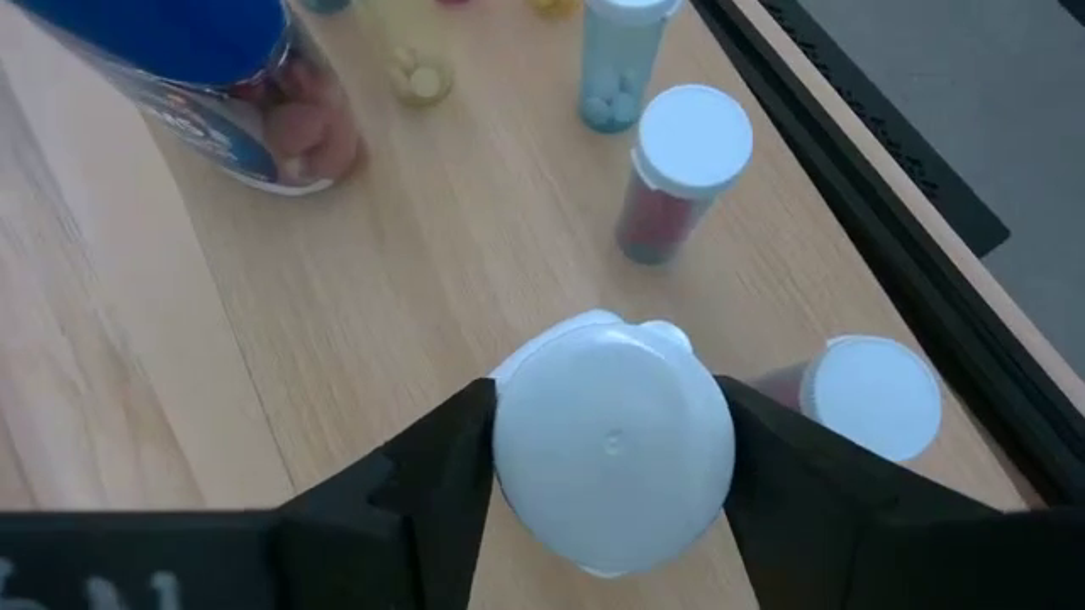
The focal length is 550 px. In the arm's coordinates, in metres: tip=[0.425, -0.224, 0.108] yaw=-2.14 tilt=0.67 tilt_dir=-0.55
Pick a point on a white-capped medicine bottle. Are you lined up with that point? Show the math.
White-capped medicine bottle: pixel (612, 444)
Spot straight below the gripper: (604, 403)
Gap right in the image: about -0.001 m
Gap up in the image: about -0.010 m
Image right, in the arm's axes = (cos(yaw), sin(yaw)) = (cos(-2.14), sin(-2.14)) = (-0.539, -0.842)
Image up, in the arm's axes = (-sin(yaw), cos(yaw)) = (0.842, -0.539)
Move = gap right * image right + gap up * image up = -0.001 * (-0.539, -0.842) + (-0.010) * (0.842, -0.539) = (-0.008, 0.006) m
Goal = tip + move = (0.425, -0.224) + (-0.008, 0.006) = (0.417, -0.218) m
Length of the move = sqrt((-0.008)^2 + 0.006^2) = 0.010 m
Lined up (within 0.02 m)? 0.010 < 0.02, so yes
